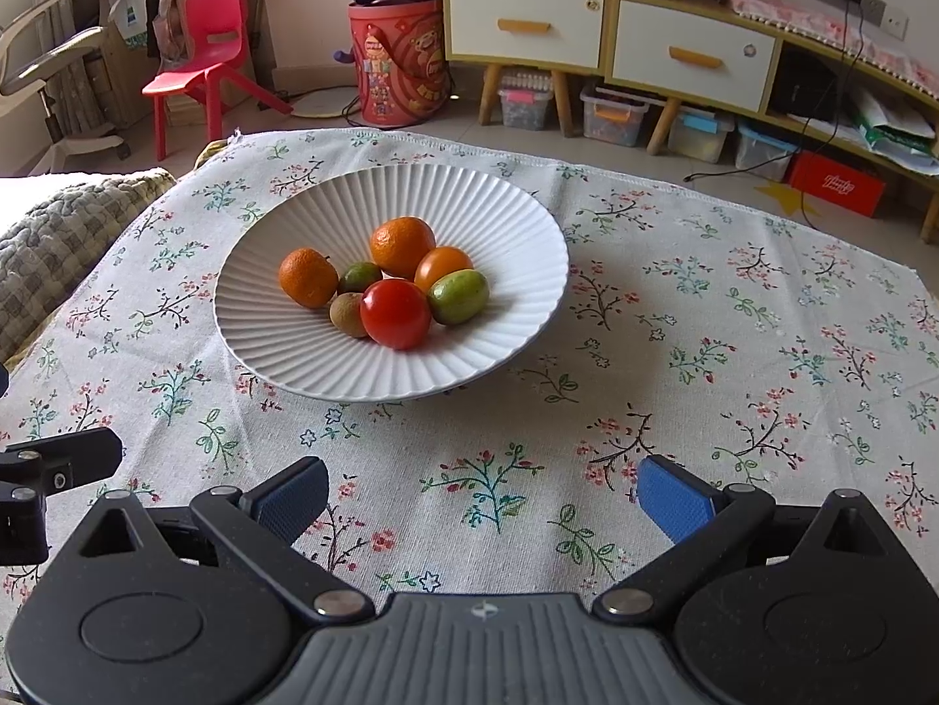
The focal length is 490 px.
Query: I need the width of the red tomato located at (395, 314). In m, please.
Result: 0.039 m
Query: Compared to 0.06 m, is the green oval fruit located at (459, 296) wider?
Result: no
Query: What's the depth of the flowered cloth located at (716, 321) in this frame? In m, please.
Result: 0.300 m
Query: what's the real distance the flowered cloth located at (716, 321) to the green oval fruit located at (459, 296)
In m, please.
Result: 0.175 m
Query: how far between the smaller orange fruit located at (442, 265) and the white ribbed plate located at (513, 216)
In m, please.
Result: 0.068 m
